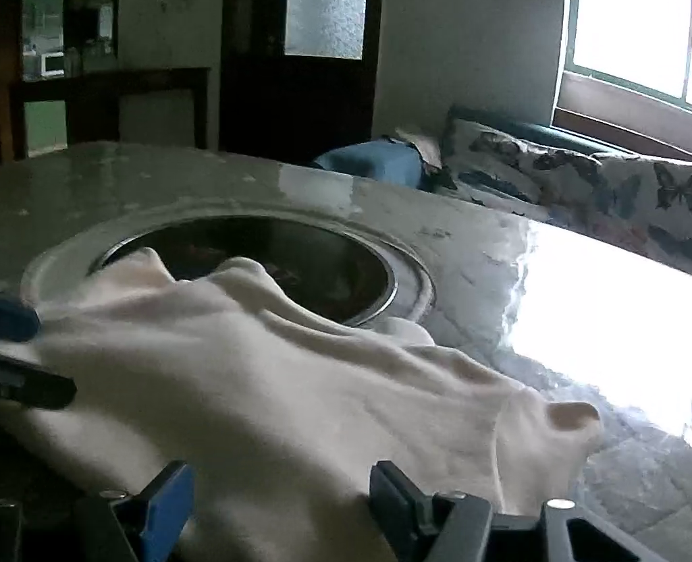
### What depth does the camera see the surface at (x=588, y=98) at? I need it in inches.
83.7 in from the camera.

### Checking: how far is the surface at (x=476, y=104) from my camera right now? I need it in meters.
Somewhere near 1.984 m.

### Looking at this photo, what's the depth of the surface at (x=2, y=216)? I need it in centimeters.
Roughly 48.6 cm.

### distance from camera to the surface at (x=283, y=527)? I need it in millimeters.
134 mm from the camera.

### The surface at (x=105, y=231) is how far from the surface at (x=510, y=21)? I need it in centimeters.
About 193.2 cm, straight-line.

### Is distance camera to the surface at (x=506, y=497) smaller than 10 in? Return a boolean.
true

